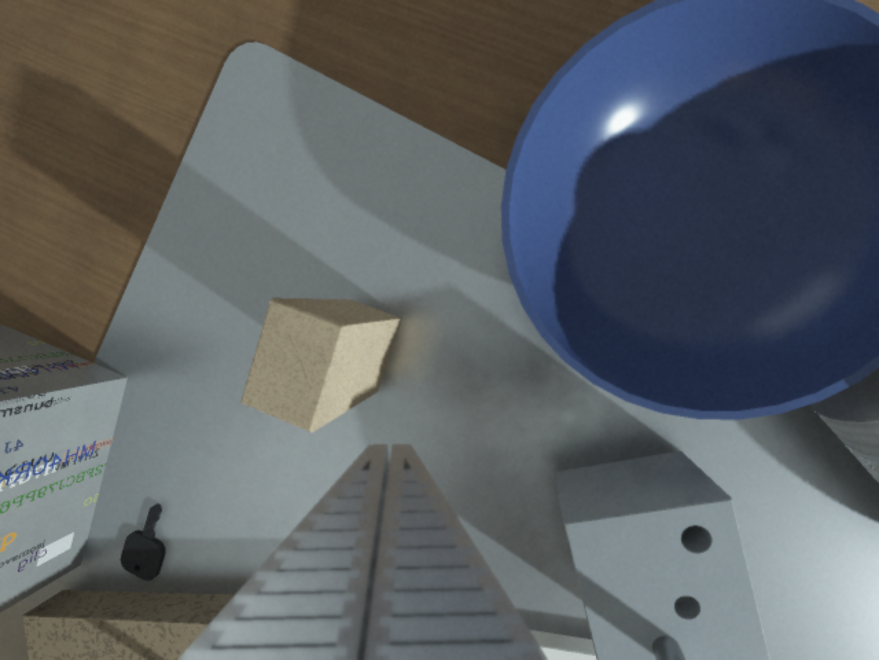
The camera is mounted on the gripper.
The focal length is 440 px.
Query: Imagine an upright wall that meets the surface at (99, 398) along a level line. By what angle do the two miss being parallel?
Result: Approximately 0 deg
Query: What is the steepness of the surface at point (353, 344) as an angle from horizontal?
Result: Approximately 90 deg
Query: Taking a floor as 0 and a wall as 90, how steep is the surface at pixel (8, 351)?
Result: Approximately 90 deg
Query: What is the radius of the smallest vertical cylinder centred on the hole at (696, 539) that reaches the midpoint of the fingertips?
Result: Approximately 9.9 centimetres
